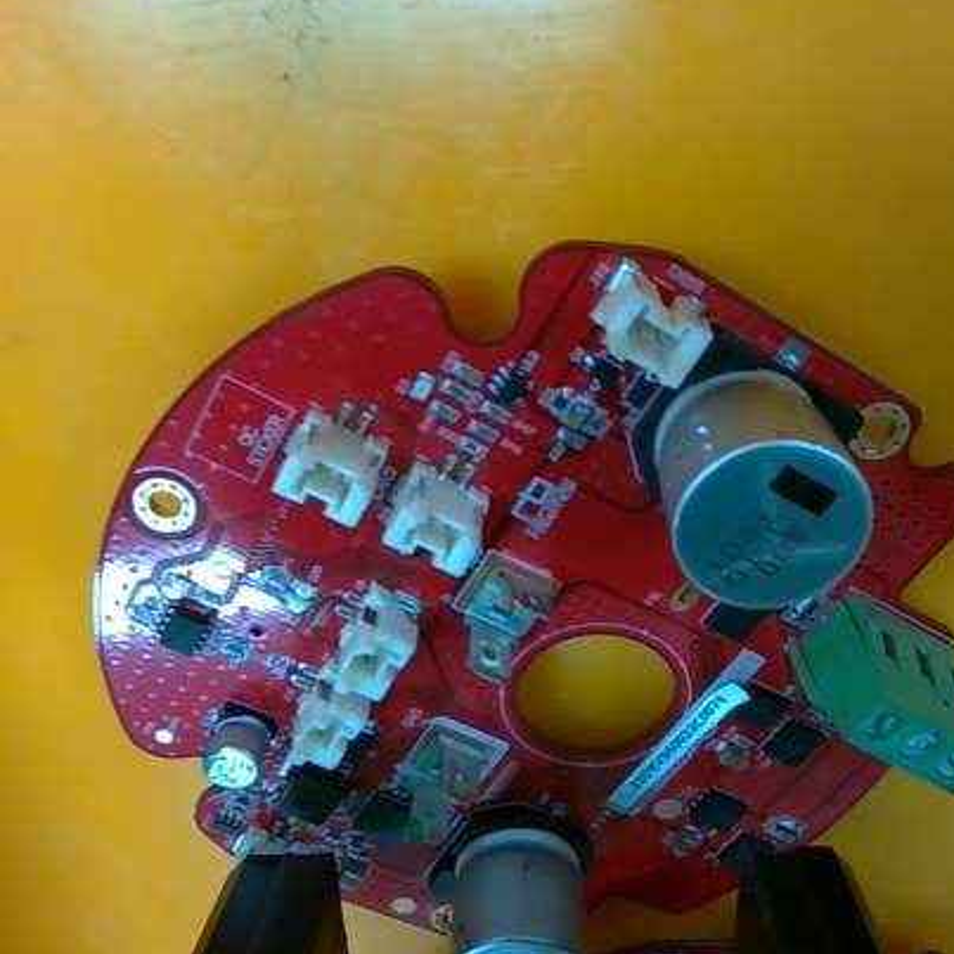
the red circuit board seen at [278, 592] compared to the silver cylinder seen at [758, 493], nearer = The silver cylinder
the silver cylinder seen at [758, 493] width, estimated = 0.6 inches
